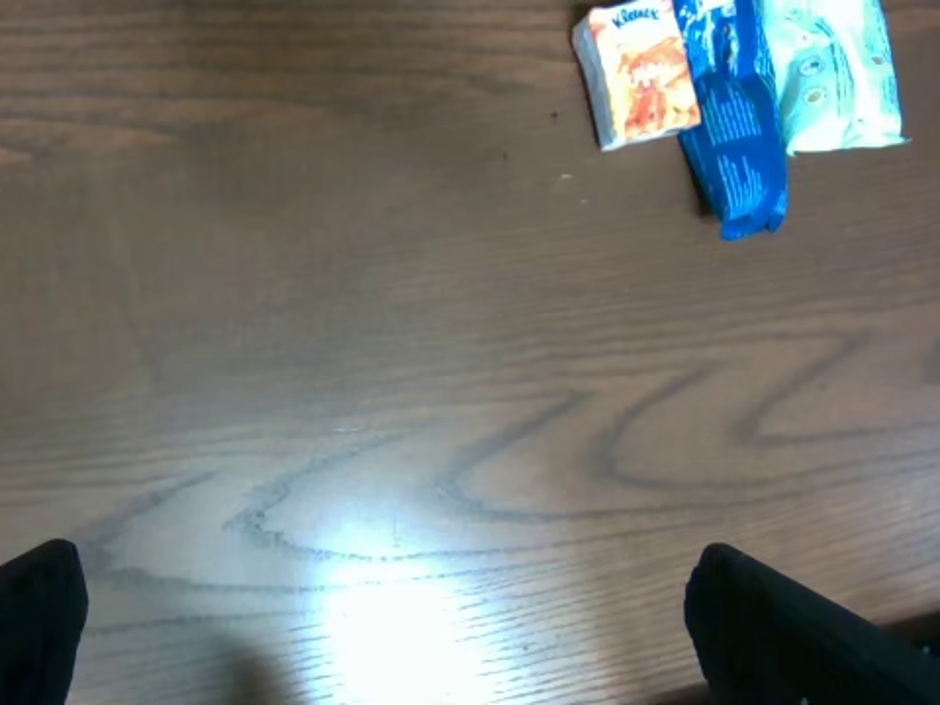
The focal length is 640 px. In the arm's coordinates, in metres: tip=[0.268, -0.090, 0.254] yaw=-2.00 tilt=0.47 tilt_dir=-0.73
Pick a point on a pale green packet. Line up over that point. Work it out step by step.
Pale green packet: pixel (823, 32)
Going straight down, the gripper lands at: (308, 407)
Offset right in the image ≈ 0.300 m
Offset up in the image ≈ 0.223 m
Image right, in the arm's axes = (cos(yaw), sin(yaw)) = (cos(-2.00), sin(-2.00)) = (-0.416, -0.909)
Image up, in the arm's axes = (-sin(yaw), cos(yaw)) = (0.909, -0.416)
Move = offset right × image right + offset up × image up = 0.300 × (-0.416, -0.909) + 0.223 × (0.909, -0.416) = (0.078, -0.365) m
Goal = tip + move = (0.268, -0.090) + (0.078, -0.365) = (0.346, -0.455) m
Distance to move = √(0.078² + (-0.365)²) = 0.373 m
Lined up before the move (within 0.02 m)? 0.373 ≥ 0.02, so no
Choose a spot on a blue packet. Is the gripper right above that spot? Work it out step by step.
Blue packet: pixel (733, 147)
Going straight down, the gripper lands at: (308, 407)
Offset right in the image ≈ 0.242 m
Offset up in the image ≈ 0.151 m
Image right, in the arm's axes = (cos(yaw), sin(yaw)) = (cos(-2.00), sin(-2.00)) = (-0.416, -0.909)
Image up, in the arm's axes = (-sin(yaw), cos(yaw)) = (0.909, -0.416)
Move = offset right × image right + offset up × image up = 0.242 × (-0.416, -0.909) + 0.151 × (0.909, -0.416) = (0.037, -0.283) m
Goal = tip + move = (0.268, -0.090) + (0.037, -0.283) = (0.305, -0.373) m
Distance to move = √(0.037² + (-0.283)²) = 0.285 m
Lined up (within 0.02 m)? 0.285 ≥ 0.02, so no
